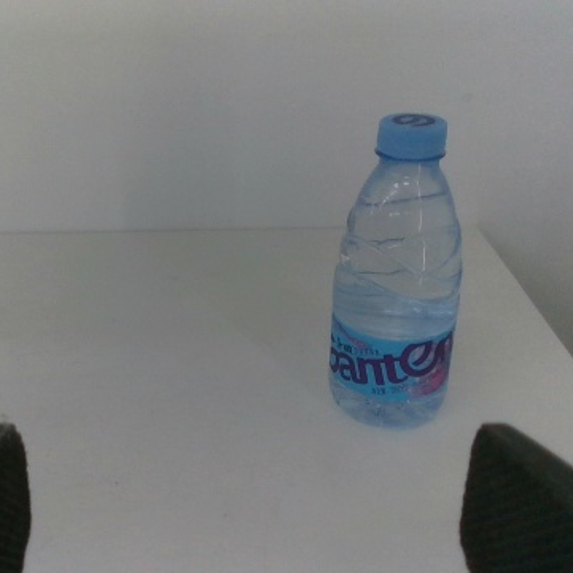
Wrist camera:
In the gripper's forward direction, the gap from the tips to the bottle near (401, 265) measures 0.245 metres.
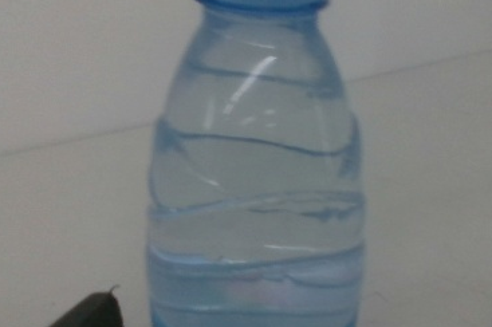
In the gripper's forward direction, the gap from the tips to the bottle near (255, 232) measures 0.177 metres.
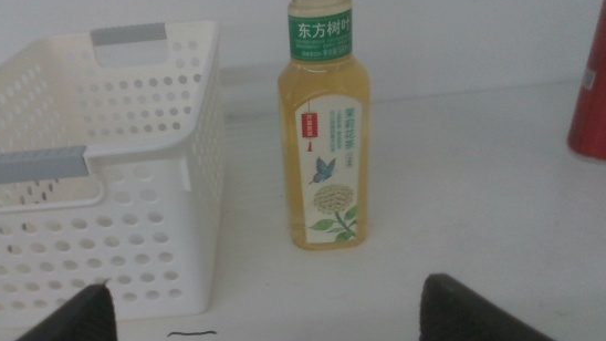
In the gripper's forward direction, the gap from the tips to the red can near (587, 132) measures 0.321 metres.
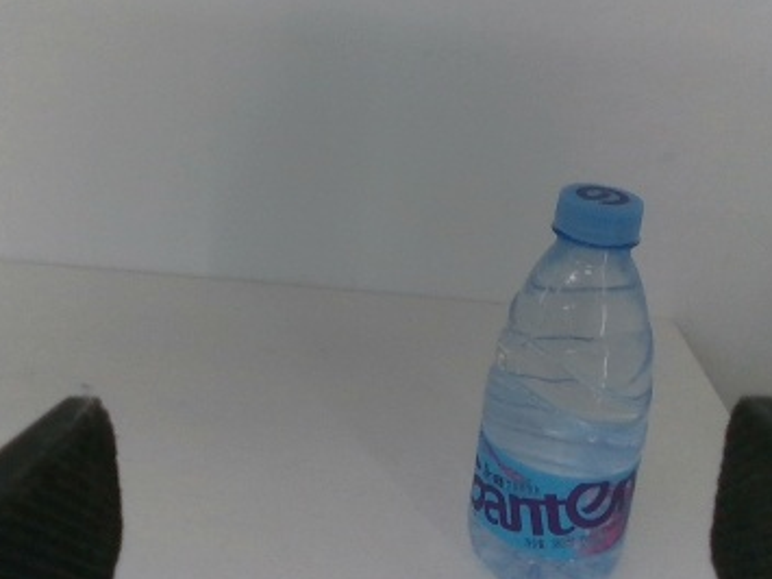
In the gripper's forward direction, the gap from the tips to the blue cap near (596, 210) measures 0.241 metres.
